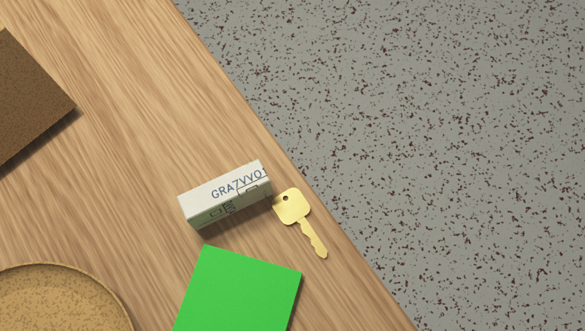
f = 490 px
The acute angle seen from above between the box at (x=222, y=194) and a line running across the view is 26°.
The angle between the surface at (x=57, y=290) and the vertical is 88°.
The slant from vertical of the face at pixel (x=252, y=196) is 0°.
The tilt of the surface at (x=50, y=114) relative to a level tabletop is 67°.
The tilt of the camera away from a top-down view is 22°.
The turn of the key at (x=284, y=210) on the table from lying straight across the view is 57°.
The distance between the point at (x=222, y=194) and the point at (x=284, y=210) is 5 centimetres.
